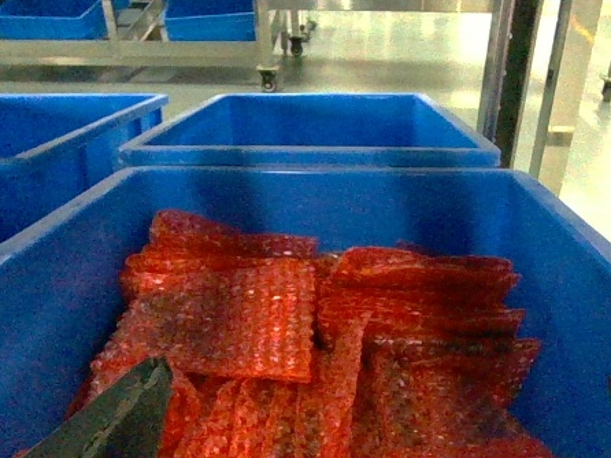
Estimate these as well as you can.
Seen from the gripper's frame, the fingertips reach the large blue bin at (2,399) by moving one hundred eighty-three millimetres left, one hundred thirty-eight millimetres down and one hundred twenty-four millimetres forward.
